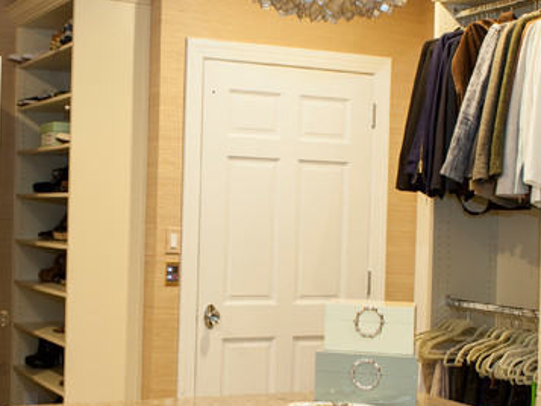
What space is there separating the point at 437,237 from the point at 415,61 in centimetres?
105

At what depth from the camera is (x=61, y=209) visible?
16.4 ft

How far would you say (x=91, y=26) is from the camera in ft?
13.7

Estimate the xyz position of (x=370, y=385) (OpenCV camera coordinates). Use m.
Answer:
(0.23, 0.43, 2.35)

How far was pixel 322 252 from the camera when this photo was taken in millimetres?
4507

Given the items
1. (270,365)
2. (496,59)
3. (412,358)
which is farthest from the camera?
(270,365)

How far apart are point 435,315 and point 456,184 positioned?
2.26ft

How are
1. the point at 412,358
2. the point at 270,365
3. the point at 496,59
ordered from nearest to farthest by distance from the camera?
the point at 412,358
the point at 496,59
the point at 270,365

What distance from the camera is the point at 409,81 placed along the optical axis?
4.78 m

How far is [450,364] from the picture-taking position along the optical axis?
3938mm

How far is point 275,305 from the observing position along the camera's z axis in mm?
4384

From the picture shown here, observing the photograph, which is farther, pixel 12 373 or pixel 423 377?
pixel 12 373

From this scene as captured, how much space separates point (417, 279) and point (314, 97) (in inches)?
37.7

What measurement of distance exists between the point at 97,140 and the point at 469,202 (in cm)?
159

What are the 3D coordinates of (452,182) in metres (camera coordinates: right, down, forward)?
(0.67, -0.07, 3.76)

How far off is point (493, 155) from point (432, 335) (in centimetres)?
87

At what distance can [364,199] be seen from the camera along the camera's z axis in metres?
4.62

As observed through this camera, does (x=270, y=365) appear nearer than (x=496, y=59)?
No

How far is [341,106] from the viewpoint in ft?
15.0

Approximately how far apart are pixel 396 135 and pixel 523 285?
3.22 ft

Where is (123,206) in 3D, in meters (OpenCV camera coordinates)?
(-0.65, 0.02, 4.28)

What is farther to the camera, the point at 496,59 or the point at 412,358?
the point at 496,59

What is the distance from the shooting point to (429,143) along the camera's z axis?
385 centimetres
